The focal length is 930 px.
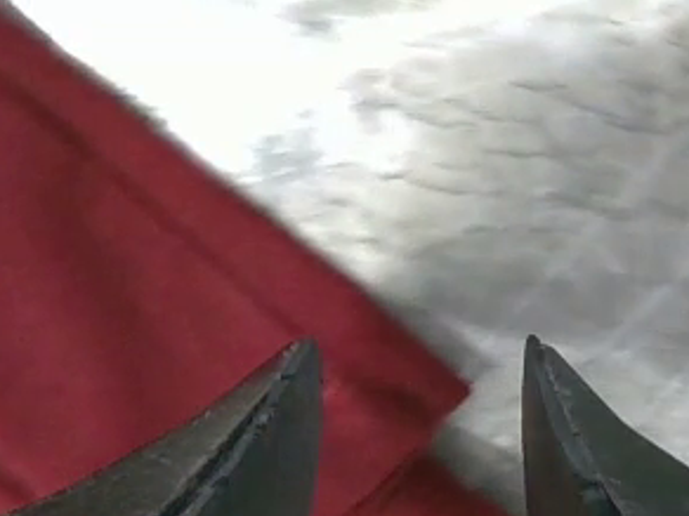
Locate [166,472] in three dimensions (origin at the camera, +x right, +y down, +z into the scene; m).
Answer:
(-0.017, 0.021, 0.095)

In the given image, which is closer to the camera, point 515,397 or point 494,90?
point 494,90

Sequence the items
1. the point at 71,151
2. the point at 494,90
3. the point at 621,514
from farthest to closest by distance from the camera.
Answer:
the point at 71,151 > the point at 494,90 > the point at 621,514

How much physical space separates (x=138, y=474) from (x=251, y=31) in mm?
78

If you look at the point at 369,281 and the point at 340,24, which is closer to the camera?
the point at 340,24

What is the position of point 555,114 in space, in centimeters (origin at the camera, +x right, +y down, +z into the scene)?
(3.3, -2.3, 14.3)

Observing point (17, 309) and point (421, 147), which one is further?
point (17, 309)

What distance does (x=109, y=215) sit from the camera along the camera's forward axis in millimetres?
169

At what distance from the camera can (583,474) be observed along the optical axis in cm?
8.9

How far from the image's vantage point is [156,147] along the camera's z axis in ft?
0.532

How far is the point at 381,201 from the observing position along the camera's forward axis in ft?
0.517

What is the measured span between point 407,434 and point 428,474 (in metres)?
0.012

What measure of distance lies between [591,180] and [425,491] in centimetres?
7.1

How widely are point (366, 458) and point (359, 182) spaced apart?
0.054 metres

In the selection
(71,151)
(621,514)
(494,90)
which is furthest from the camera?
(71,151)

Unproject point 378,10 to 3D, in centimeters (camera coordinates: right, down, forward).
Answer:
(0.5, -3.8, 14.2)

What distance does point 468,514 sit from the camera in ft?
0.596

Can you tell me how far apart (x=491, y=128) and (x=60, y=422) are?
0.096 meters

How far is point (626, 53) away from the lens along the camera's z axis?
0.135 meters

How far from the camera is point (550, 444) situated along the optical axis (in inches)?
4.11

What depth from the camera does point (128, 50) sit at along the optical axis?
155 mm

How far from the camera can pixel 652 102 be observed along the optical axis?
13.8 cm

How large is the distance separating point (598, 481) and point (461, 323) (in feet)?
0.260
